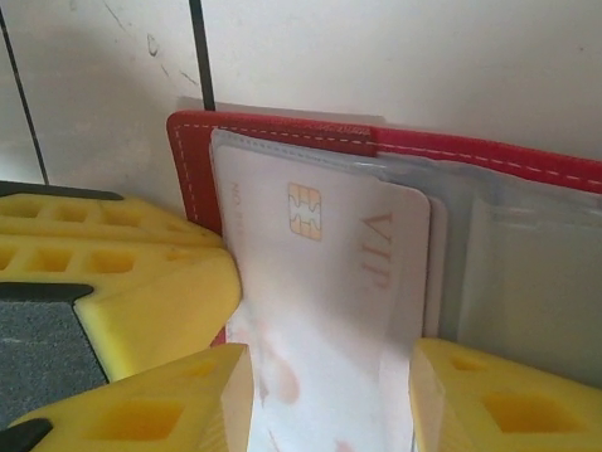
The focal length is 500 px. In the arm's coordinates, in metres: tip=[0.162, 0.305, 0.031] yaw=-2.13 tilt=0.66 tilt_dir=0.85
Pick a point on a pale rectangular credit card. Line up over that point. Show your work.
Pale rectangular credit card: pixel (320, 256)
Spot straight below the gripper: (362, 337)
Offset right in the picture ≈ -0.011 m
Offset up in the picture ≈ 0.016 m
Picture right, in the arm's axes = (cos(yaw), sin(yaw)) = (cos(-2.13), sin(-2.13)) = (-0.531, -0.848)
Picture up, in the arm's axes = (-sin(yaw), cos(yaw)) = (0.848, -0.531)
Move = offset right × picture right + offset up × picture up = -0.011 × (-0.531, -0.848) + 0.016 × (0.848, -0.531) = (0.019, 0.001) m
Target = tip + move = (0.162, 0.305) + (0.019, 0.001) = (0.181, 0.306) m
Length of the move = √(0.019² + 0.001²) = 0.019 m
Lined up before the move (within 0.02 m)? 0.019 < 0.02, so yes
